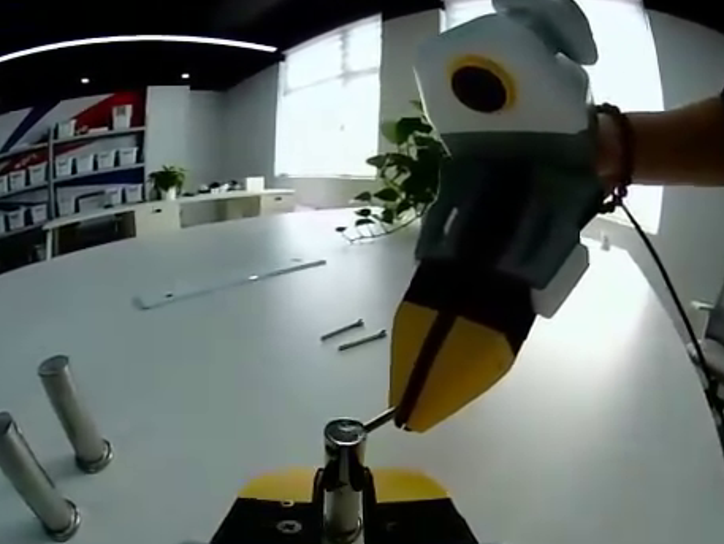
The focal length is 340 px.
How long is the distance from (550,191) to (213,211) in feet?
15.435

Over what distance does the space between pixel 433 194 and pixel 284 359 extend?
0.573 m

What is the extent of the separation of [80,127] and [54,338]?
549.6 centimetres

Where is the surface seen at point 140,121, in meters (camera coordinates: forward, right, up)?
(4.034, -3.352, 2.523)

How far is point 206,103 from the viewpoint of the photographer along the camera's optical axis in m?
4.699

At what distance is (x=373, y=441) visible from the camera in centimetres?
17.3

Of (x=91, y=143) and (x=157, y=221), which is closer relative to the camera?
(x=157, y=221)

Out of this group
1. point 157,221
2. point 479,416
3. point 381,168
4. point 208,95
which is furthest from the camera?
point 208,95

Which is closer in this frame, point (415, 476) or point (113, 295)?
point (415, 476)

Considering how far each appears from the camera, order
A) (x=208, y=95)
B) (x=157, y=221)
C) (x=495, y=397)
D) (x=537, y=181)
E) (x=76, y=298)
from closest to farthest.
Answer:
(x=537, y=181), (x=495, y=397), (x=76, y=298), (x=157, y=221), (x=208, y=95)

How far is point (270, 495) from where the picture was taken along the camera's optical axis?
7.5 centimetres

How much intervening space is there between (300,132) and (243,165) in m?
1.368

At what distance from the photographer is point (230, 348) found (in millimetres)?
262

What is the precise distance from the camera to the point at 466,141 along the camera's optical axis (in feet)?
0.471

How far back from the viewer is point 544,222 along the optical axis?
119 mm

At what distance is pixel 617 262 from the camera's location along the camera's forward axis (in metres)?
0.950

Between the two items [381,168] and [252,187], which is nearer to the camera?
[381,168]

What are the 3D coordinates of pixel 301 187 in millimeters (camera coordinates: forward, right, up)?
(3855, -693, 1008)

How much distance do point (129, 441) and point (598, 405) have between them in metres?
0.337

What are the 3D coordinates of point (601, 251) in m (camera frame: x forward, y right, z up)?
(1.135, 0.992, 0.124)

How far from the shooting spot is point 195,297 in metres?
0.369

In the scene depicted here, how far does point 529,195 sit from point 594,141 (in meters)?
0.041

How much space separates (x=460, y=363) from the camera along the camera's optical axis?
112 millimetres
